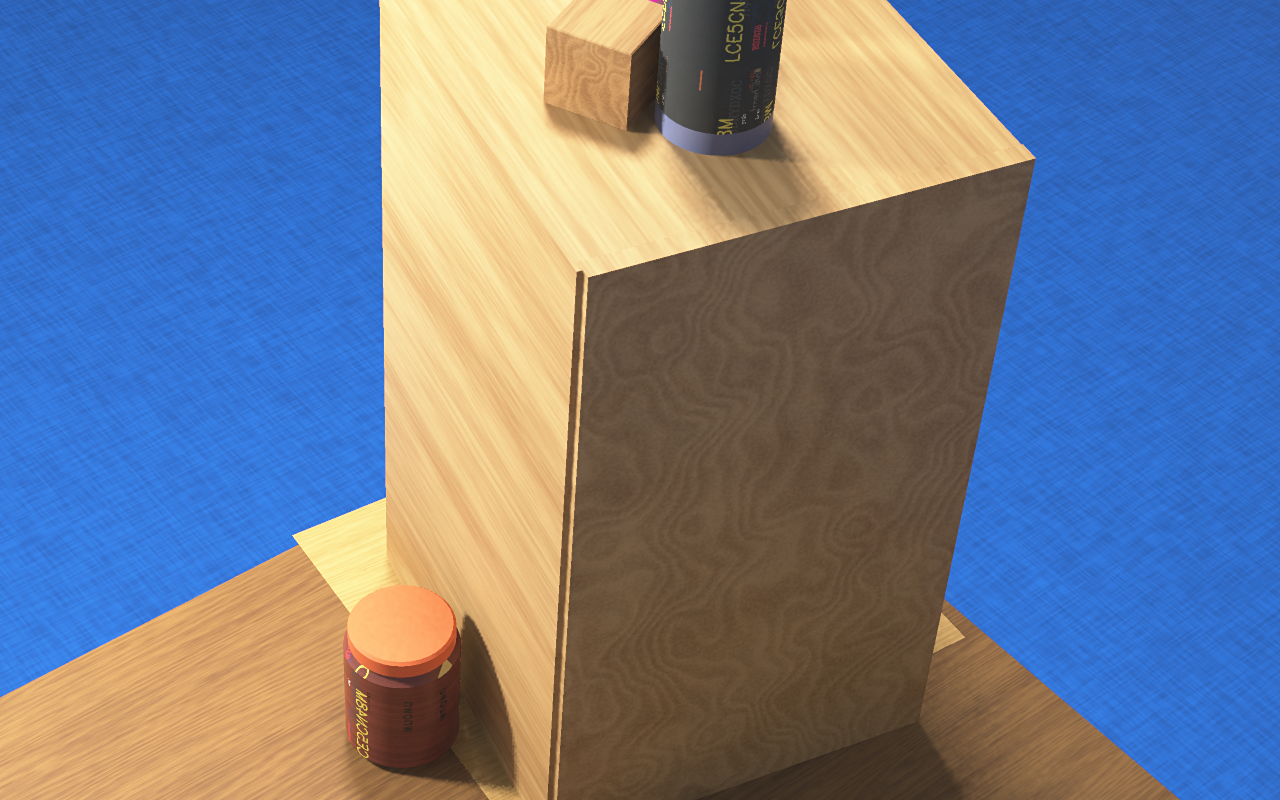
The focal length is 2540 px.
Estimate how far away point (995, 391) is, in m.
3.328
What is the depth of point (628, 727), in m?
1.623
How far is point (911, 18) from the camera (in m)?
3.948
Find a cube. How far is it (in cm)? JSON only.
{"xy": [604, 59], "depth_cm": 140.9}
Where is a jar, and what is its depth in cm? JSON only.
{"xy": [402, 676], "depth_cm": 165.1}
